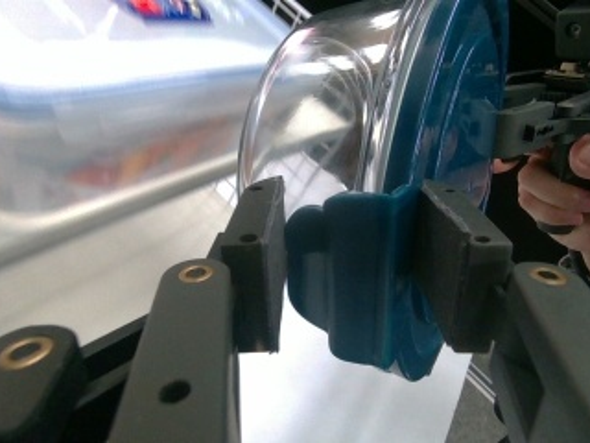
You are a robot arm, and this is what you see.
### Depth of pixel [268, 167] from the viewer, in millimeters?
Maybe 149 mm.

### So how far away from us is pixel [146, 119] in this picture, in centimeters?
Looks like 16.1 cm.

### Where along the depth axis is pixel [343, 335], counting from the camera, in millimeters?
The depth is 114 mm.

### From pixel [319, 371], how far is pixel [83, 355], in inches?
Looks like 15.0 in.

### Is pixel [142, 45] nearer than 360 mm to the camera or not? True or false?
true

